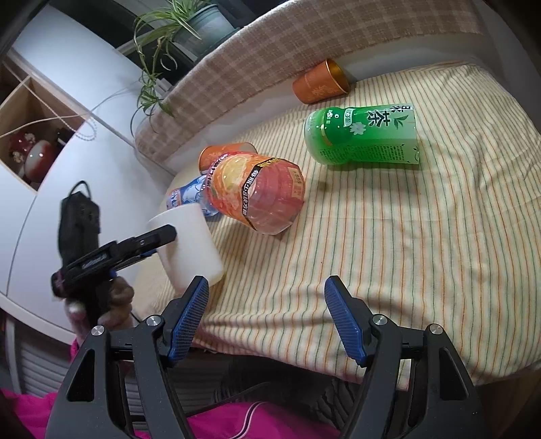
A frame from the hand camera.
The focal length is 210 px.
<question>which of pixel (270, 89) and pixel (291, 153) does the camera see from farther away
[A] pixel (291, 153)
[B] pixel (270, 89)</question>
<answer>B</answer>
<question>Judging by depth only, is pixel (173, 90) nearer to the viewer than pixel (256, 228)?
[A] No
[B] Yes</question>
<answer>A</answer>
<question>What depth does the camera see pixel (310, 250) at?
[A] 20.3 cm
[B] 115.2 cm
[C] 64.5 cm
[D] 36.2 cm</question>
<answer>A</answer>
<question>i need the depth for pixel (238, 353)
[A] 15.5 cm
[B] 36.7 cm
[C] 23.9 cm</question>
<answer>C</answer>
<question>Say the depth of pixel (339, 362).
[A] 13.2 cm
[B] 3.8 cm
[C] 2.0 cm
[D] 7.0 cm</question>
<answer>A</answer>
